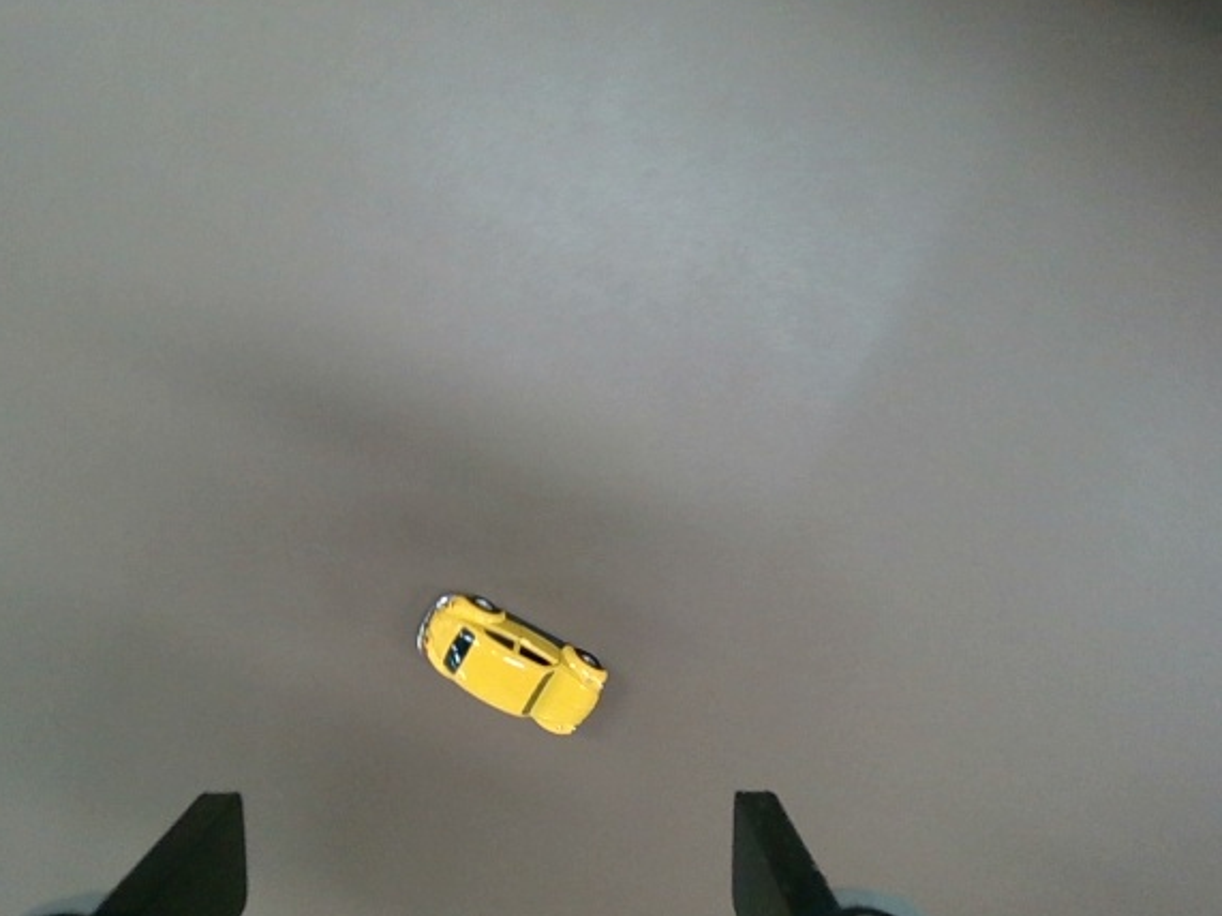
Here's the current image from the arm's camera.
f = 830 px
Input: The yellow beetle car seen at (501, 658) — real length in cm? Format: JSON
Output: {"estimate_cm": 10.7}
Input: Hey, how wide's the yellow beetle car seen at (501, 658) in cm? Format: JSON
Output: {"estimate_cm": 5.0}
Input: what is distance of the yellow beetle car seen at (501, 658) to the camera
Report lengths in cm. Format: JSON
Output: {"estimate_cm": 44.9}
